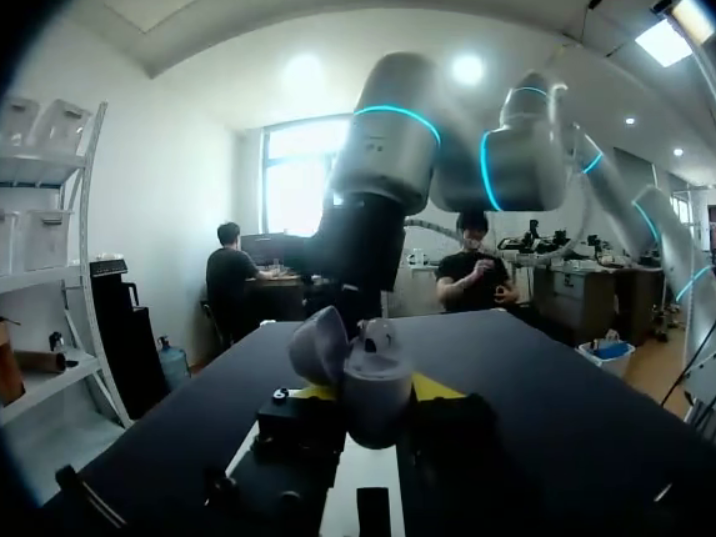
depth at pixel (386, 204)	0.22 m
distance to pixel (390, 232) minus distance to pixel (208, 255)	-2.13 m
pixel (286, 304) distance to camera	2.21 m
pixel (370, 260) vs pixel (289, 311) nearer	Pixel (370, 260)
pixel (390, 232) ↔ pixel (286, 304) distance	2.12 m
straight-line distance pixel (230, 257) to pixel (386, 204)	1.96 m
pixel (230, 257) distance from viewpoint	1.89 m
